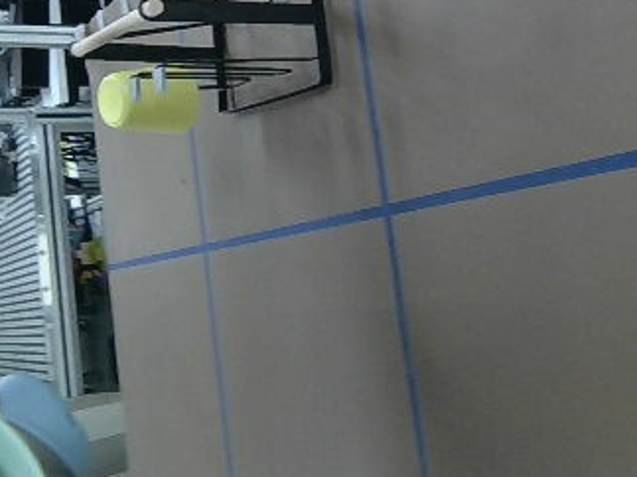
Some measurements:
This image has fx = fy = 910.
Is the spot at pixel x=170, y=340 or is the spot at pixel x=456, y=93 the farther one from the camera?
Answer:
That would be the spot at pixel x=170, y=340.
Let me check the distance from the spot at pixel x=426, y=12 to the spot at pixel x=202, y=367. Report lengths in m. No need to be exact.
Answer:
Looks like 0.62m.
Could you check which is nearer to the camera, the spot at pixel x=219, y=46 or the spot at pixel x=426, y=12?
Answer:
That's the spot at pixel x=426, y=12.
Does the spot at pixel x=202, y=367 appear closer to the camera than the spot at pixel x=419, y=251 in this picture?
Answer:
no
Compute the depth of the spot at pixel x=269, y=393 in camera coordinates. Report lengths in m. No need to be exact.
Answer:
Roughly 1.02m.
If I drew a straight line from the spot at pixel x=269, y=393 to the spot at pixel x=419, y=251, how long would it be, in m? No need to be exact.
Answer:
Approximately 0.34m.
